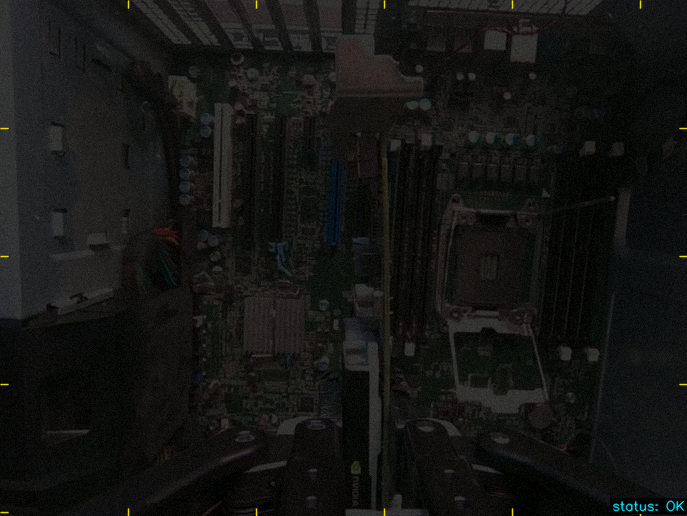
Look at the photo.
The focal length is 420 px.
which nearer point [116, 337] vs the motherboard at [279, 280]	point [116, 337]
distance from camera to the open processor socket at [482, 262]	0.31 meters
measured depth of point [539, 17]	0.26 meters
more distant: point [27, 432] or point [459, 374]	point [459, 374]
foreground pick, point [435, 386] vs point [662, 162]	point [662, 162]
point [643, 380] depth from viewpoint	0.28 meters
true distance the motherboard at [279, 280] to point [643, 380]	0.26 meters
